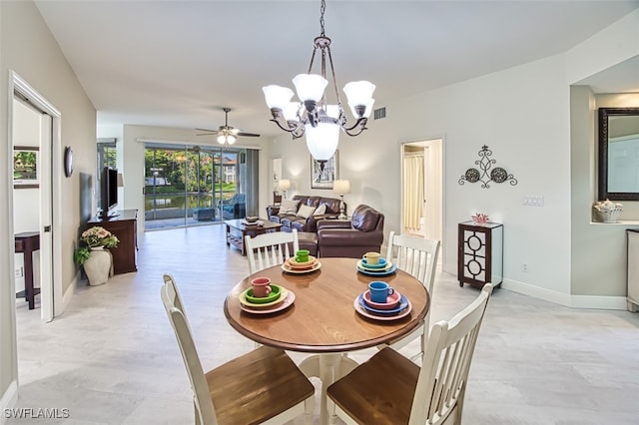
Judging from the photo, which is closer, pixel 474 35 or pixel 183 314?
pixel 183 314

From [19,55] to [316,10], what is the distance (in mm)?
2192

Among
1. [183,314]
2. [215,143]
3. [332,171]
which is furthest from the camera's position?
[215,143]

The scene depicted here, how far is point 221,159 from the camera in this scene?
966cm

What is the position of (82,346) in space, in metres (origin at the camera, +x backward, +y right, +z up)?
(-2.63, -1.99, -1.12)

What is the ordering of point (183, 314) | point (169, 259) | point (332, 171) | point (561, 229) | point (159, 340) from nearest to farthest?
point (183, 314) < point (159, 340) < point (561, 229) < point (169, 259) < point (332, 171)

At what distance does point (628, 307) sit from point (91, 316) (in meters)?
5.58

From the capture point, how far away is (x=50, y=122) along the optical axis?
3.13m

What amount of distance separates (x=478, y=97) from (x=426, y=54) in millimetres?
1246

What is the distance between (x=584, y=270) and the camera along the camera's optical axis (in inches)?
135

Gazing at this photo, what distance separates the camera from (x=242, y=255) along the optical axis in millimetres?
5727

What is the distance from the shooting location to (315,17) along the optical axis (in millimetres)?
2662

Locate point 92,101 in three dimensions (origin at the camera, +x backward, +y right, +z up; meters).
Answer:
(-5.50, -3.98, 1.95)

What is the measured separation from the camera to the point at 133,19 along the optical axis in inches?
108

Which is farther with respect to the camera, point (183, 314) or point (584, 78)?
point (584, 78)

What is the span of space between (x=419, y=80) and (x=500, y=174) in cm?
166

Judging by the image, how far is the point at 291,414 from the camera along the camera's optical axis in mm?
1348

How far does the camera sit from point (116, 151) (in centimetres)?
809

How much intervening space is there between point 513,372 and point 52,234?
4.32 m

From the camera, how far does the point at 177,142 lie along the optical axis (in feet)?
28.0

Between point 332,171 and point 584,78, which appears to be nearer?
point 584,78

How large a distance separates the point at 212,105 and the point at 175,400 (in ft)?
16.4

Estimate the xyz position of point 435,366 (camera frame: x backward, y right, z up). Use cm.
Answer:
(-98, 36, -48)
